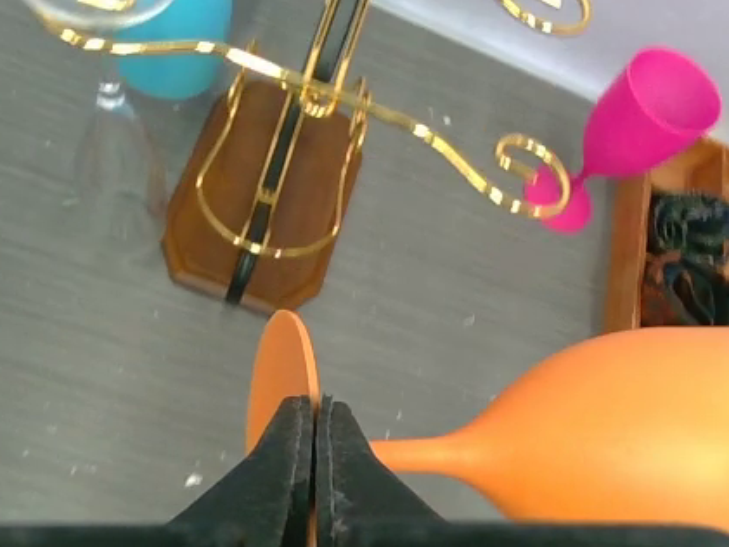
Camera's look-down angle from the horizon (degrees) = 59
